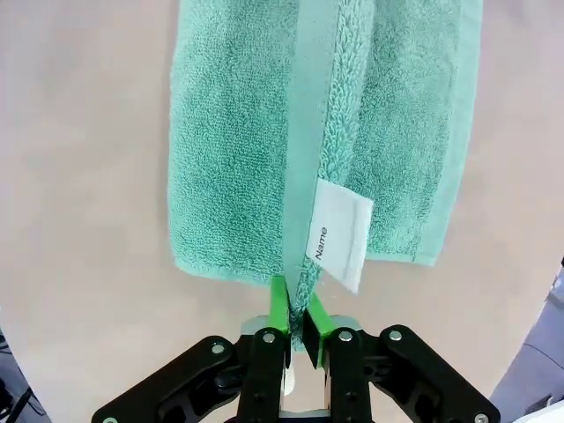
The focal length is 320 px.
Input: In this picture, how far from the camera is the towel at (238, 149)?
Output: roughly 0.178 metres
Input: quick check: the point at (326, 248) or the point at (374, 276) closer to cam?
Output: the point at (326, 248)
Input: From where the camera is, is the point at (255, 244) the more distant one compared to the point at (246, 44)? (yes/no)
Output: yes
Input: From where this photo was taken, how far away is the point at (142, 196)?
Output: roughly 0.201 metres
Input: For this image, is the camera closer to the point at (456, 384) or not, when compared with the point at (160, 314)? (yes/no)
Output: yes
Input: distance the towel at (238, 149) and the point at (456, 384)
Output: roughly 0.156 metres
